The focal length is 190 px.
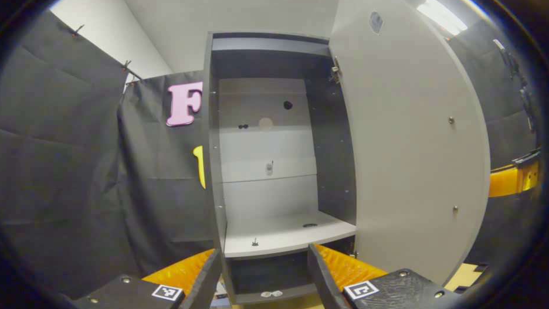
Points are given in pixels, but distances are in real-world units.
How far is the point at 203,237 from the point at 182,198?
10.79 inches

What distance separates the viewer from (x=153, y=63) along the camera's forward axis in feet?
6.178

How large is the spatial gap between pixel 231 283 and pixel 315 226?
1.100ft

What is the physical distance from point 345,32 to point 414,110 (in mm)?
352

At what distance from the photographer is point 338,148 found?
1.936 feet

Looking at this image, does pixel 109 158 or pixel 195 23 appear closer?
pixel 109 158

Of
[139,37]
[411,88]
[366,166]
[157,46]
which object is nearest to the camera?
[411,88]

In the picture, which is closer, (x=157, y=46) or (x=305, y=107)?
(x=305, y=107)

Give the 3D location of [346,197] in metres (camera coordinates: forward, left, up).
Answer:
(0.553, -0.230, -0.154)

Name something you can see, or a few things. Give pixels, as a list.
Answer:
- grey cabinet (222,171)

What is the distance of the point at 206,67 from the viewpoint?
411 millimetres

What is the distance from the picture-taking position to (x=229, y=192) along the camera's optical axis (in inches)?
27.00

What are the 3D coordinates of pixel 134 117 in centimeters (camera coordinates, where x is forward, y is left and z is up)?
(94.2, 89.7, 26.9)

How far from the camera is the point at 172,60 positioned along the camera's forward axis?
7.705 ft

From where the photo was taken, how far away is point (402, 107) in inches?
12.40

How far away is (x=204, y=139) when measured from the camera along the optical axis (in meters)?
0.394

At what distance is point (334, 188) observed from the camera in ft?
2.062

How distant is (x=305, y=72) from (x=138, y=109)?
1071mm
